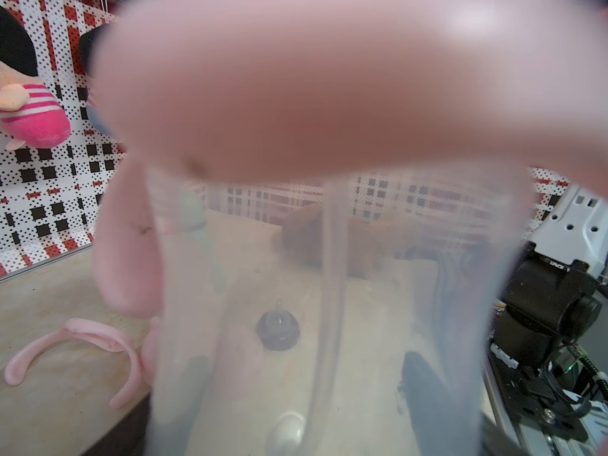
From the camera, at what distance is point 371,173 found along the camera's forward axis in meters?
0.12

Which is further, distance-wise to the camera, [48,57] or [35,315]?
[48,57]

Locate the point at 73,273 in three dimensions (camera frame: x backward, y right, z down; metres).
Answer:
(-0.447, -0.403, 0.073)

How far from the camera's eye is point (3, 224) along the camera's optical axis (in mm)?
445

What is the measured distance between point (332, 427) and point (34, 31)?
669 millimetres

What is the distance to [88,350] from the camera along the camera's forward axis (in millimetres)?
303

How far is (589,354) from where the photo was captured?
0.39m

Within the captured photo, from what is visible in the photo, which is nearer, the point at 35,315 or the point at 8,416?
the point at 8,416

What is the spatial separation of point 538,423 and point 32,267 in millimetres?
795

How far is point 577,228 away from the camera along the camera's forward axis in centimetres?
28.2

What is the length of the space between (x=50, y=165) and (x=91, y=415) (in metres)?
0.46

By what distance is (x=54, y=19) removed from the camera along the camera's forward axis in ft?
1.43

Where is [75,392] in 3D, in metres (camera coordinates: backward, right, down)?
(-0.261, -0.233, 0.156)

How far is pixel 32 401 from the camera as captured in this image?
0.25 m

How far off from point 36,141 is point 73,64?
0.652 ft

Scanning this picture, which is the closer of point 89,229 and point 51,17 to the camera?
point 51,17

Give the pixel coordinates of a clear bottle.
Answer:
[388, 296]

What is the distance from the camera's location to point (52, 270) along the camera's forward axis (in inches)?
17.62
